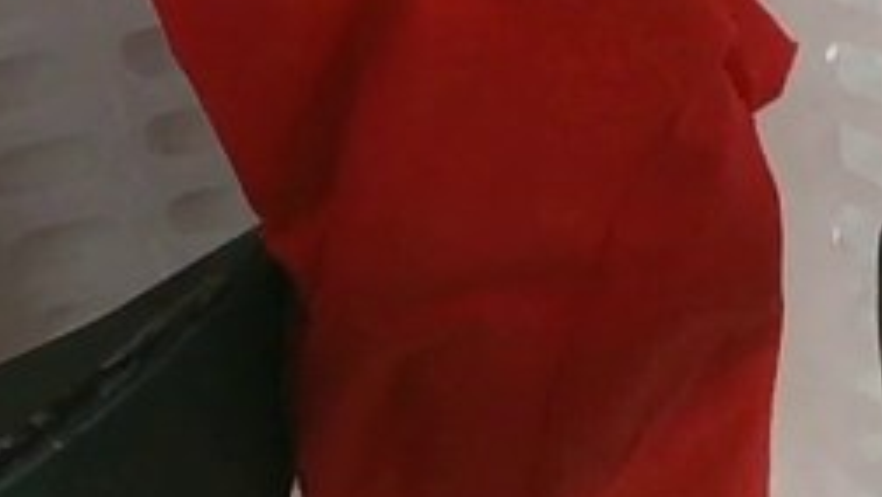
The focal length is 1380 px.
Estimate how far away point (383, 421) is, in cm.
12.2
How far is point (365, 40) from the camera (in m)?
0.11
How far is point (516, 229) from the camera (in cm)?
11.8
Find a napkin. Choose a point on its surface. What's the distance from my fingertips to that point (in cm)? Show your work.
Where the fingertips would meet: at (604, 244), depth ≈ 14.9 cm
Napkin: at (484, 89), depth ≈ 11.4 cm
Forward = object depth − fingertip depth = 11.4 − 14.9 = -3.5 cm
Right of the fingertips ≈ -0.9 cm
Down from the fingertips ≈ -1.7 cm
Distance = √(forward² + right² + down²) = √((-3.5)² + (-0.9)² + (-1.7)²) = 4.0 cm
